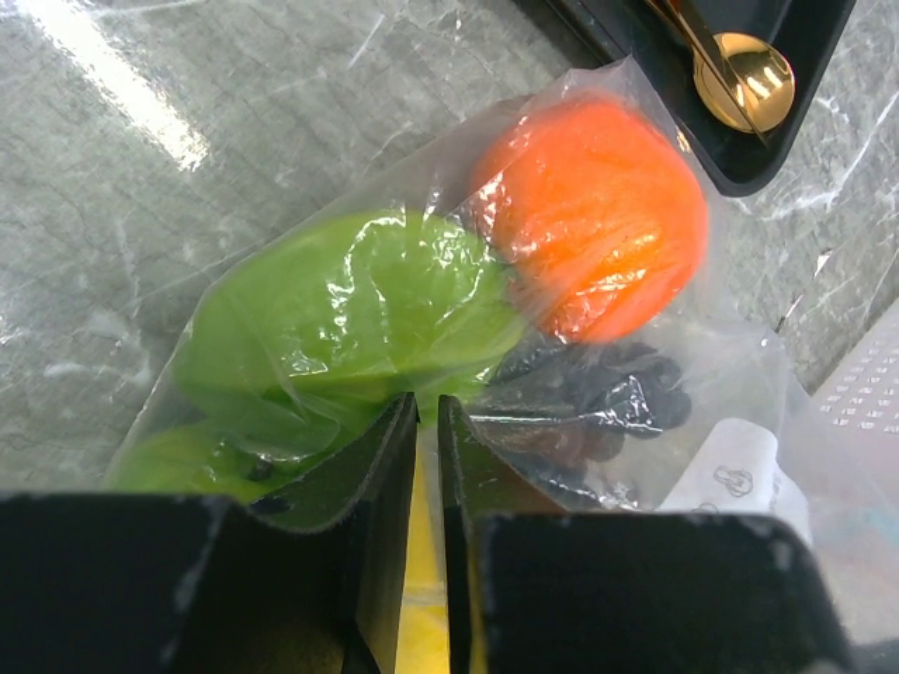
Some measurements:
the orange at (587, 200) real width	5.4 centimeters
